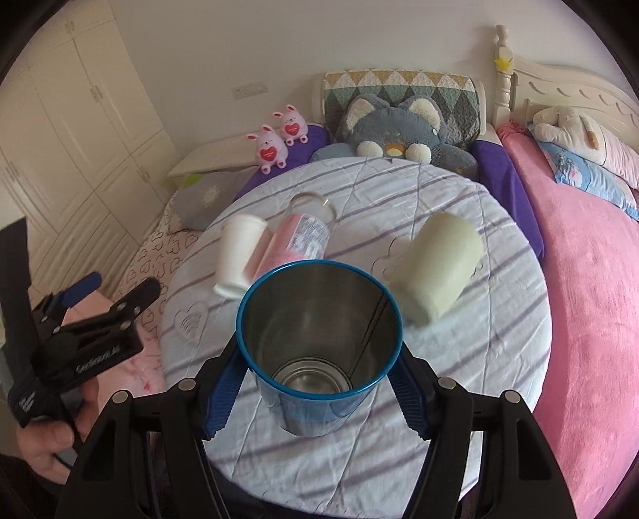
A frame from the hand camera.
Input: From the camera, how far is the blue cup located at (320, 343) in cm? Just the number.
Output: 14.6
Input: Is the distance from the camera to pixel (466, 131) smaller than the distance from the camera to pixel (195, 118)? Write 1 for yes and 0 for no.
Output: 1
Input: How far does pixel (412, 94) lie from the point of view of this shot in cm? Just the number.
Output: 72.1
Input: Range to pixel (209, 450) in cm? Just the number.
Output: 20.4
Input: Is pixel (401, 78) nearer the camera than pixel (220, 225), or is it the reverse?
Output: pixel (220, 225)
Input: From the camera, how far is pixel (375, 85) in cm? Just the number.
Output: 76.6
Input: How far from the blue cup located at (320, 343) is pixel (195, 118) in cm? Just the number.
Output: 190.2
